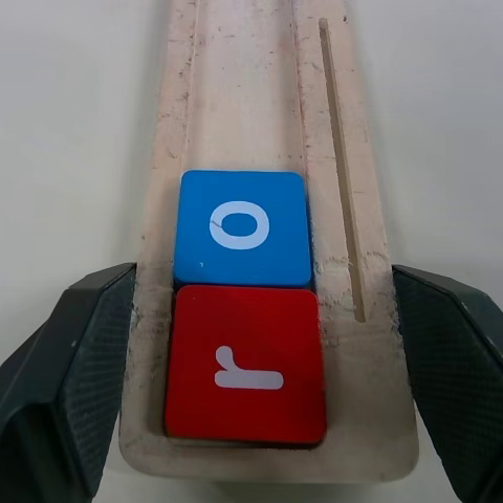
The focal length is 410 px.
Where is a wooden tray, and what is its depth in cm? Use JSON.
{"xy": [261, 91], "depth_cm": 12.8}
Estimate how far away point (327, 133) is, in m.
0.118
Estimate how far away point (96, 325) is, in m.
0.070
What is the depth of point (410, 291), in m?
0.090
